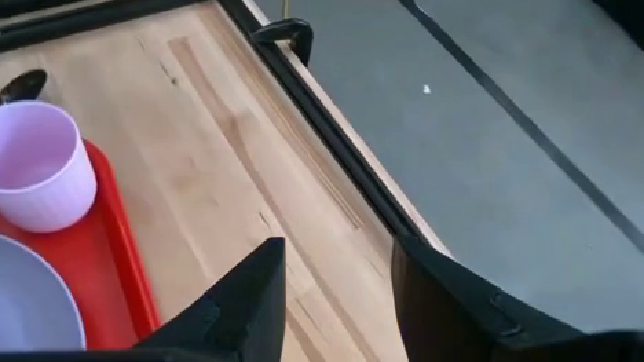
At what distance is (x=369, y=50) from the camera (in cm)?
195.6

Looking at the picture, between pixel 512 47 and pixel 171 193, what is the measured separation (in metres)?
2.160

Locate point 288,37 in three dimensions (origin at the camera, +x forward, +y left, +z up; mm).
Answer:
(560, 44, 182)

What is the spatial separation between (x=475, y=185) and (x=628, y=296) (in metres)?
0.613

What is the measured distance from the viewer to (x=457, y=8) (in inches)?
89.57

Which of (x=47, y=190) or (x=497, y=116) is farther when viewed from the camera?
(x=497, y=116)

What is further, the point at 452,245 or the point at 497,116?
the point at 497,116

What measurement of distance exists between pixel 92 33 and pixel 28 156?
0.710 ft

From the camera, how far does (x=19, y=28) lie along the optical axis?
48.7 cm

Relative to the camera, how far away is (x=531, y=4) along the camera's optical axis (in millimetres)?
2443

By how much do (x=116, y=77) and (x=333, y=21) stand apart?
5.416ft

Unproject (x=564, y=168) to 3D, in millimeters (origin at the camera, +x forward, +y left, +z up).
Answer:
(1824, -963, 49)

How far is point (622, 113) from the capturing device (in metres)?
2.093

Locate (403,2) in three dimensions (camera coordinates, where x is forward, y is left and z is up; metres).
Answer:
(2.204, -0.399, 0.881)

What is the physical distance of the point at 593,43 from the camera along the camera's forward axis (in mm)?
2363

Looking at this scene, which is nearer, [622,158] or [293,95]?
[293,95]

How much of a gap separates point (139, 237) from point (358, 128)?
1350 millimetres

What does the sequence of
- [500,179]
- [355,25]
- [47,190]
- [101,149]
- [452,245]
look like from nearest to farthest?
[47,190] < [101,149] < [452,245] < [500,179] < [355,25]

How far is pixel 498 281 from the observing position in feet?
4.866

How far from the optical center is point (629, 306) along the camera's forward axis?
1.542 meters

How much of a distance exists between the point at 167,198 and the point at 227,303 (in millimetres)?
392

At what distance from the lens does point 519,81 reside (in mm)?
2062

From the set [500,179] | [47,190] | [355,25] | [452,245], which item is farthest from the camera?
[355,25]
